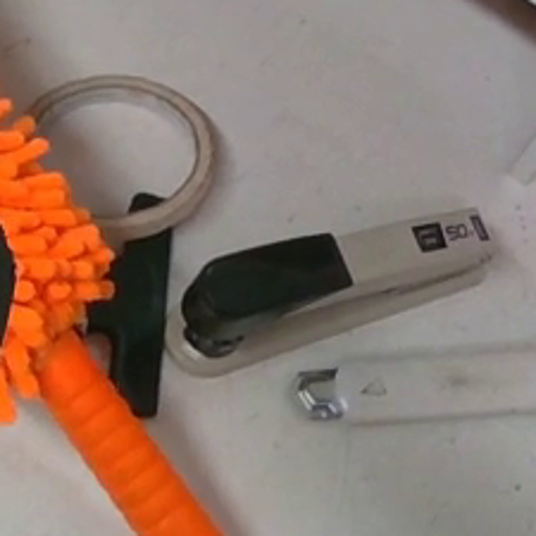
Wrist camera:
Q1. Let me know the depth of the stapler located at 268,298. Tell me briefly.
A1. 14.6 inches, roughly.

Q2. In three-dimensional space, how far apart are the stapler located at 268,298 and the ribbed handle located at 110,439? Tell me briefly.
A2. 3.1 inches

Q3. Please tell me how long the stapler located at 268,298 is. Tell me briefly.
A3. Best guess, 5.9 inches.

Q4. What distance is the ribbed handle located at 110,439 from the camera at? Tell me briefly.
A4. Estimated at 13.4 inches.

